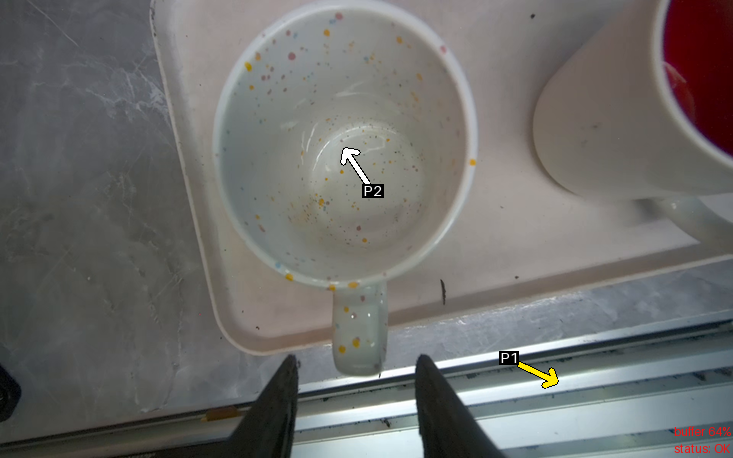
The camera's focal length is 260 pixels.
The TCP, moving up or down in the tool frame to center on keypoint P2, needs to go 0.05 m up.
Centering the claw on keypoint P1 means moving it 0.13 m to the right and 0.07 m down.
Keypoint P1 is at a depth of 0.16 m.
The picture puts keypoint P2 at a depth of 0.18 m.
